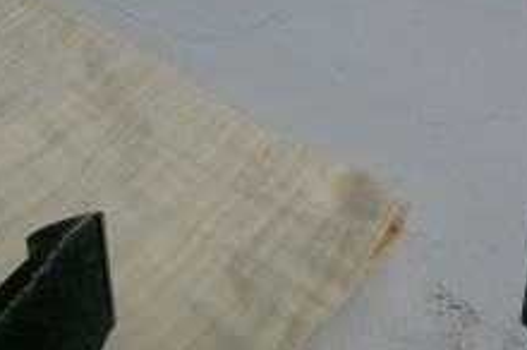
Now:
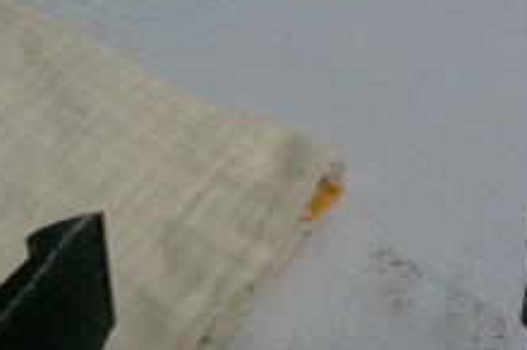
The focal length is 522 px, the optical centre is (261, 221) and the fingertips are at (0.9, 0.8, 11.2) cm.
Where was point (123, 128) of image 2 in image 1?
[187, 152]
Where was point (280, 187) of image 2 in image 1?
[350, 226]
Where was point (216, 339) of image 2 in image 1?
out of view
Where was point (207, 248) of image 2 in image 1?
[278, 283]
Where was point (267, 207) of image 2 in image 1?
[338, 246]
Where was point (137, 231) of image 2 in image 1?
[206, 259]
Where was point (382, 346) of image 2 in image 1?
out of view
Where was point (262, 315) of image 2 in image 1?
out of view
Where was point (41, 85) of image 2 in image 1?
[104, 100]
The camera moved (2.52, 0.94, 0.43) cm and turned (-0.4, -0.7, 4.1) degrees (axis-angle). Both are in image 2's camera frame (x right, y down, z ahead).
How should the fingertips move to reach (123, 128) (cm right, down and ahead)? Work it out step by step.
Same point in image 1: (187, 152)
Lens distortion: small
With the camera's turn undone = (187, 152) rotated by (0.4, 0.7, -4.1) degrees = (189, 154)
Disparity in x = 189 - 123 = 66 px
Pixels from centre = 189 - 261 = -72 px
Depth = (focal length · move right - pixels from centre · move ahead) / disparity = (522 · 2.52 - (-72) · 0.43) / 66 = (1315.44 - (-30.96)) / 66 = 1346.4 / 66 = 20.4 cm
Right of the camera = (x - centre x) · depth / focal length = (123 - 261) · 20.4 / 522 = -5.4 cm
Down from the camera = (y - centre y) · depth / focal length = (128 - 221) · 20.4 / 522 = -3.6 cm
From the fingertips = (right, down, depth) - fingertips = (-5.4, -3.6, 20.4) - (0.9, 0.8, 11.2) = (-6.3, -4.4, 9.2) cm
Between the fingers? no
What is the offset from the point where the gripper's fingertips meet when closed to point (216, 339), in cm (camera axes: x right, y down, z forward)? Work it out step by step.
Same point in image 1: out of view, so can't triangulate
Depth ≈ 14.8 cm
Right of the camera = (x - centre x) · depth / focal length = (216 - 261) · 14.8 / 522 = -1.3 cm
Down from the camera = (y - centre y) · depth / focal length = (339 - 221) · 14.8 / 522 = 3.3 cm
From the fingertips = (right, down, depth) - fingertips = (-1.3, 3.3, 14.8) - (0.9, 0.8, 11.2) = (-2.2, 2.5, 3.6) cm
Between the fingers? no
